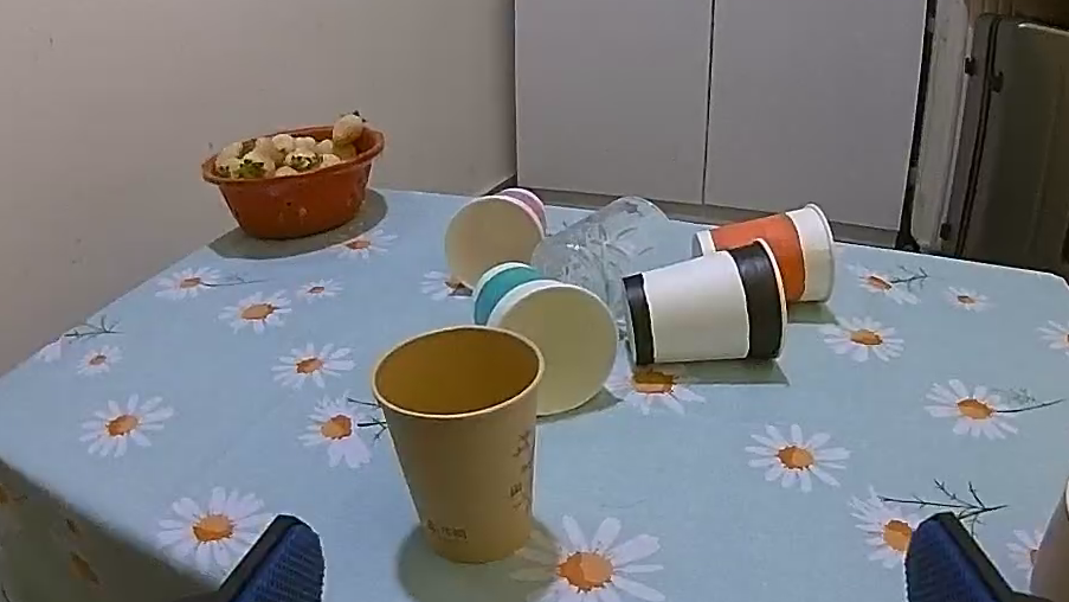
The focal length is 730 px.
If a visual-servo error is the pink cup at (496, 231)'s pixel position minus the black-banded cup at (706, 302)'s, does the x part of that error point right or left?
left

Is the sign of range_to(the brown paper cup at (461, 441)) minus range_to(the orange-banded cup at (800, 244)) positive or negative?
negative

If you slide a sheet of paper down over the printed photo from its top edge, which of the brown paper cup at (461, 441) or the black-banded cup at (706, 302) gets hidden first?
the black-banded cup

If the brown paper cup at (461, 441) gets picked up only if it is not closer to the camera than the black-banded cup at (706, 302), does the brown paper cup at (461, 441) get picked up?
no

Putting the brown paper cup at (461, 441) and the black-banded cup at (706, 302) in a lunchbox without changing their sideways order in the image, on which side does the brown paper cup at (461, 441) end up: left or right?
left

A vertical line sweeps across the photo from left to right. Which does it reach last, the pink cup at (496, 231) or the orange-banded cup at (800, 244)?
the orange-banded cup

